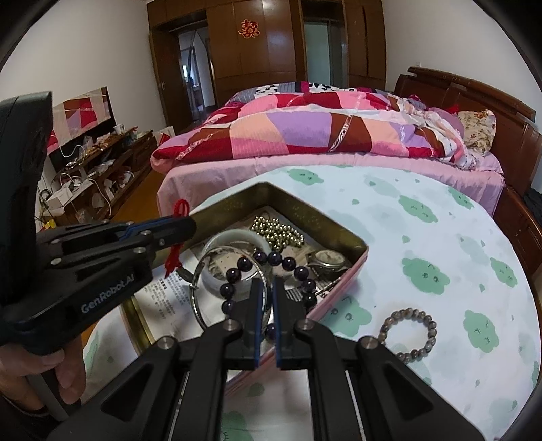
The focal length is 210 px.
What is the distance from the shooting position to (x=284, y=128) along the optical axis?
2.332 feet

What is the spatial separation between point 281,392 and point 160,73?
3677 millimetres

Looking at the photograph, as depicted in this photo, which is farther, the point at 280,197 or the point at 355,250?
the point at 280,197

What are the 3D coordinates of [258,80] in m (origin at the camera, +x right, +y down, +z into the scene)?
(-0.092, -2.211, 2.452)

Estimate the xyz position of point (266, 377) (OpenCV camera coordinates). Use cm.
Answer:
(0.1, 11.2, 13.2)

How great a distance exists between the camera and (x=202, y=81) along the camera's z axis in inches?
136.11

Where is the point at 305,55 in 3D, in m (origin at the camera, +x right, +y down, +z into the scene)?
(0.545, -2.335, 1.976)

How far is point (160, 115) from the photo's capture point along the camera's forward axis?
2523 mm

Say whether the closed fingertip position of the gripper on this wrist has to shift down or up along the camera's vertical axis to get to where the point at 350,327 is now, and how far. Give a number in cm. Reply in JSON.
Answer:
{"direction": "down", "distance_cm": 4.6}

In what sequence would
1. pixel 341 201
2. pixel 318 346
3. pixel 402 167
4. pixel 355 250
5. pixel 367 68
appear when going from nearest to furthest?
pixel 318 346 < pixel 355 250 < pixel 341 201 < pixel 402 167 < pixel 367 68

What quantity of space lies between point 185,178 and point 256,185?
1.983ft

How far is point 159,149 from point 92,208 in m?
1.001

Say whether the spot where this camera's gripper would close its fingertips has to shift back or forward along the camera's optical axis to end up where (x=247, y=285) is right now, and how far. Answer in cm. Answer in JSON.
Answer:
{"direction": "forward", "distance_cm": 3.7}

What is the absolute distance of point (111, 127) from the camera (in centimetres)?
146.6

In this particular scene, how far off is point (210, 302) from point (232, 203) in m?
0.109

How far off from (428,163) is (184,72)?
13.644 ft

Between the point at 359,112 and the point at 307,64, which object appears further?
the point at 307,64

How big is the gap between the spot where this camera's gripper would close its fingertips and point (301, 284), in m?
0.059

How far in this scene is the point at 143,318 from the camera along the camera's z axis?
0.152 metres

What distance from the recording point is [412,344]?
0.129 metres

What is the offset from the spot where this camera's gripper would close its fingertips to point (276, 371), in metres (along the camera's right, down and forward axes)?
(0.008, 0.072, 0.006)

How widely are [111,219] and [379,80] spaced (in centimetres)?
387.2

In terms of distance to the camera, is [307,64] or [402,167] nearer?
[402,167]

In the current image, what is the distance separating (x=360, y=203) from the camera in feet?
0.884

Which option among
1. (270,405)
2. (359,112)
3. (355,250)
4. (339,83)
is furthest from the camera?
(339,83)

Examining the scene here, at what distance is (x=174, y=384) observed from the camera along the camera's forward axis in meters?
0.052

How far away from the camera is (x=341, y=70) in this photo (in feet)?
7.521
